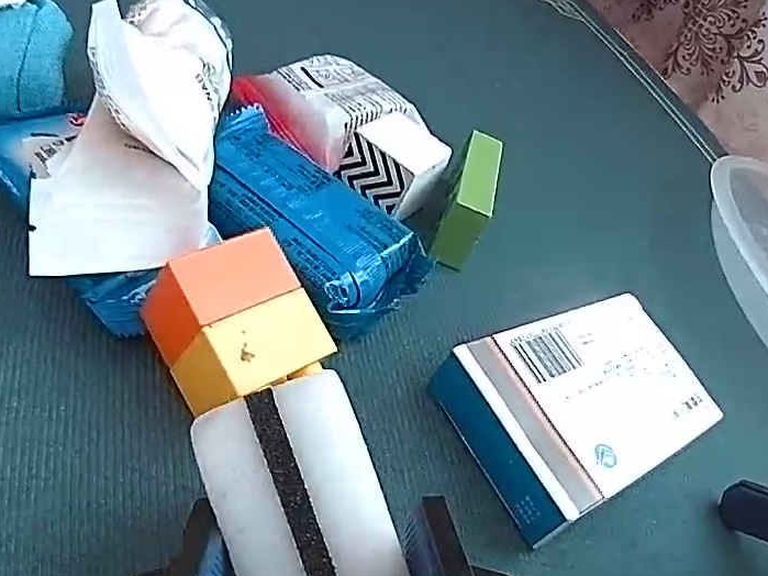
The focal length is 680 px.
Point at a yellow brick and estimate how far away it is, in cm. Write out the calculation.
Location: (252, 361)
Edges: (177, 383), (319, 320)
Span in pixels = sqrt((319 - 177)^2 + (383 - 320)^2) = 155 px
Real span ≈ 4.0 cm
Distance from the camera = focal length * real span / span in pixels = 680 * 4.0 / 155 = 17.5 cm
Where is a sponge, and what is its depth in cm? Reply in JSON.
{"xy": [307, 547], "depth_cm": 10.9}
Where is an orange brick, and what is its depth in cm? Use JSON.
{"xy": [219, 284], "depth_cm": 16.4}
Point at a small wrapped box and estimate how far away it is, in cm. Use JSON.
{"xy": [356, 119], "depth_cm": 25.5}
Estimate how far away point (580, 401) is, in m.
0.20
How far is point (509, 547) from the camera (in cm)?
18.6
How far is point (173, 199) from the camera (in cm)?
16.7
